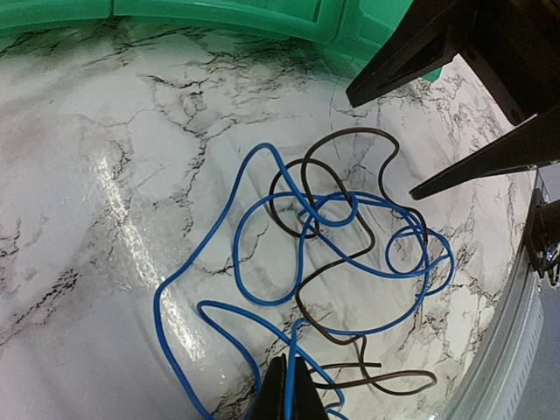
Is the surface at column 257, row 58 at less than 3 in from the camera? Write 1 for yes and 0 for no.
0
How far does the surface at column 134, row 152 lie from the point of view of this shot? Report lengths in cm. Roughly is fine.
11 cm
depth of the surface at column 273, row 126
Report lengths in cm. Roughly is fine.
15 cm
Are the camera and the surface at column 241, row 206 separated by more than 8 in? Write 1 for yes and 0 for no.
0
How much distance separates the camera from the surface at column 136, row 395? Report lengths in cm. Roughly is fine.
8 cm
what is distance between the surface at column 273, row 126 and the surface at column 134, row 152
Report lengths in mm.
71 mm
